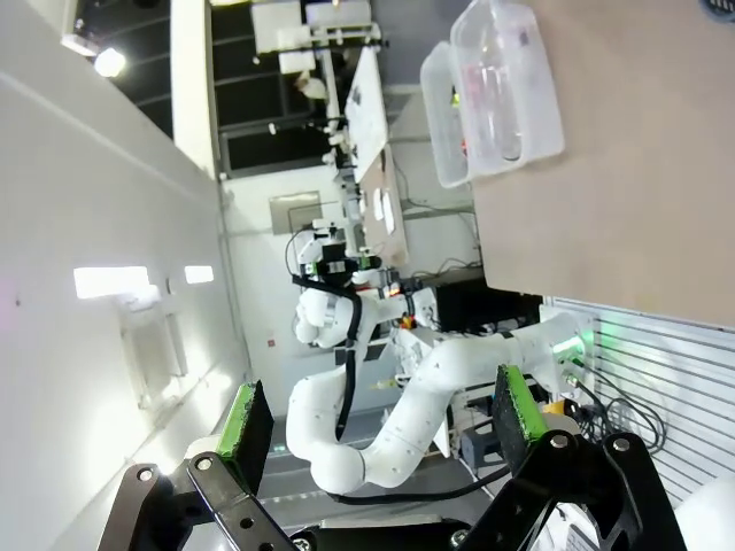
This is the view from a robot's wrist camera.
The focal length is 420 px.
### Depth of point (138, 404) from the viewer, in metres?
~2.208 metres.

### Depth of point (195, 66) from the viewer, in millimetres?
~4251 millimetres.

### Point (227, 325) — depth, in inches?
~182.3 inches.

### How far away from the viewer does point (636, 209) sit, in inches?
~20.3 inches.

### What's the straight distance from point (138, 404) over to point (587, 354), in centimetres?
~239.9 centimetres.

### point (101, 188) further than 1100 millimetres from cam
Yes.

